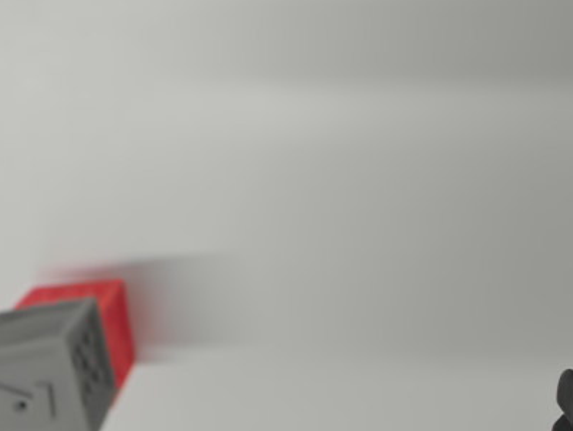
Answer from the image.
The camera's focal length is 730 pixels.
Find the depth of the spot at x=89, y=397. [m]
0.347 meters
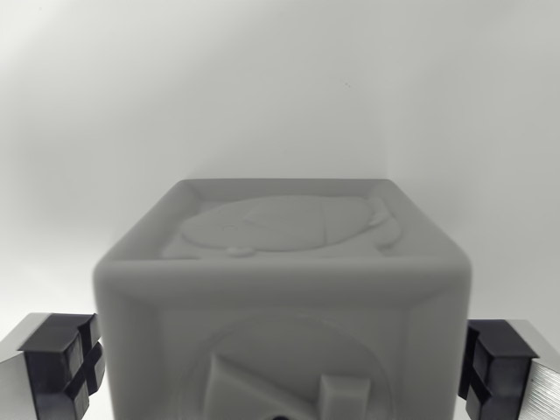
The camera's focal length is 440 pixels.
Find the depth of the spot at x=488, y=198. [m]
0.113 meters
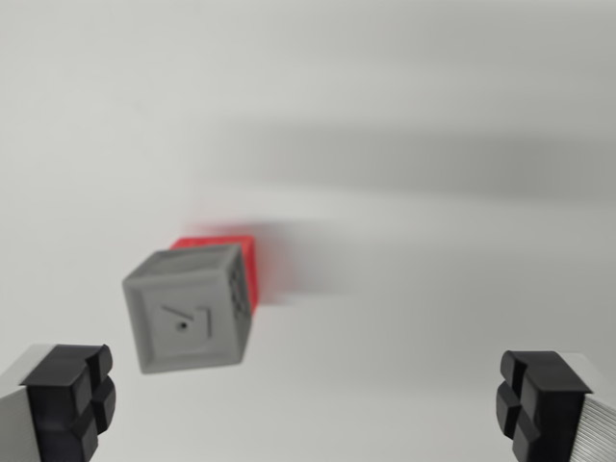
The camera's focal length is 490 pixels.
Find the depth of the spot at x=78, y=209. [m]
0.352 meters
